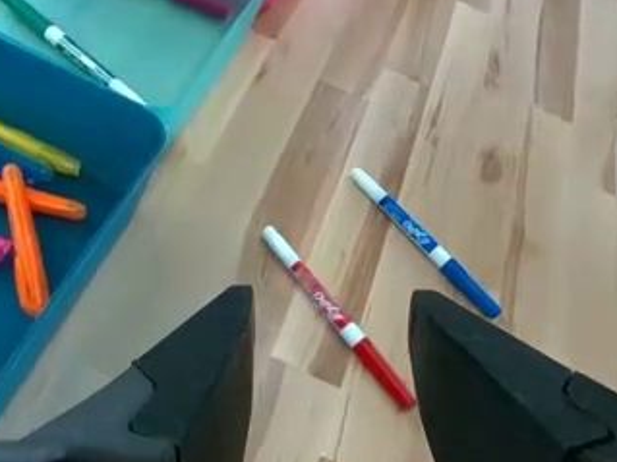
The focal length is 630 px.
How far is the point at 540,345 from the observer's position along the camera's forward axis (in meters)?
0.420

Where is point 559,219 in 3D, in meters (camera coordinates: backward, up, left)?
(-0.490, 0.009, -0.194)

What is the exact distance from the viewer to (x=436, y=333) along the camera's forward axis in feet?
0.305

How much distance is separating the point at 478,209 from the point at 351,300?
139 mm

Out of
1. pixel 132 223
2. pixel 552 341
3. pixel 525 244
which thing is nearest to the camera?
pixel 132 223

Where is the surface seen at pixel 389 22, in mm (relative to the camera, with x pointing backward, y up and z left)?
(-557, 187, -72)

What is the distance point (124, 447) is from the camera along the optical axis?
5.5 cm

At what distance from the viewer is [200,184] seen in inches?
15.84

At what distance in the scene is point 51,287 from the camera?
337mm

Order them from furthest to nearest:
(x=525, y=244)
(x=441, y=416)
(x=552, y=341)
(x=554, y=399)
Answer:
(x=525, y=244) > (x=552, y=341) > (x=441, y=416) > (x=554, y=399)

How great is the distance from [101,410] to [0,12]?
1.448ft

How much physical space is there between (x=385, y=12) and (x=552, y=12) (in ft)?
0.683

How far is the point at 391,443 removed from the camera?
352 millimetres

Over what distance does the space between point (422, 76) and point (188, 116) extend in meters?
0.216

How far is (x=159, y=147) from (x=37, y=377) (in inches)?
5.24

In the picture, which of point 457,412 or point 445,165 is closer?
point 457,412

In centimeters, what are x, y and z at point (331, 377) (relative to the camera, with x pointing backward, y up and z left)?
(-36.2, -8.4, -1.3)

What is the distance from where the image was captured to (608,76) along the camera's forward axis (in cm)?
62.0

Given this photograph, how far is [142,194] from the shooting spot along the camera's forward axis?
35.7 cm

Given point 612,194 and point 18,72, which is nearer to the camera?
point 18,72

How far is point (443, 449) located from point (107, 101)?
0.958 feet

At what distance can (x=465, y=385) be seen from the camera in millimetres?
84

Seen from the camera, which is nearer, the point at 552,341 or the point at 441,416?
the point at 441,416
